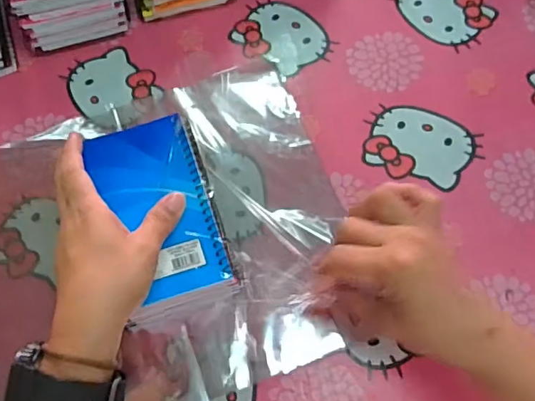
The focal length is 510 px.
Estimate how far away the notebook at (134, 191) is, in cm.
36.8
